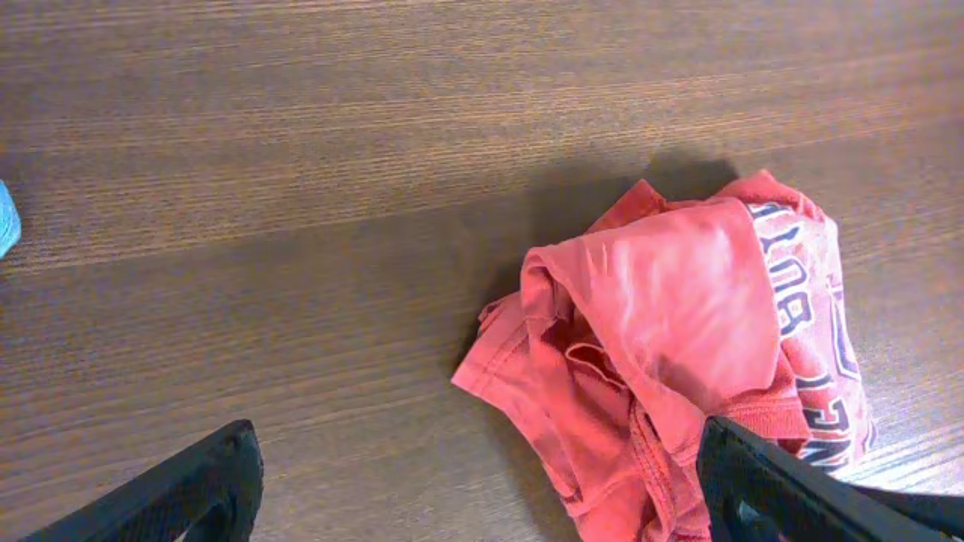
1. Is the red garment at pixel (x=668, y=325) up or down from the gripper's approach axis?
Down.
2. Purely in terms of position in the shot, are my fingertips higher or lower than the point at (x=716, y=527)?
Higher.
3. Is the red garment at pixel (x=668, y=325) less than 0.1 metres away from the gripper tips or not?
No.
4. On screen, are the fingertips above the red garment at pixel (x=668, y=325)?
No.
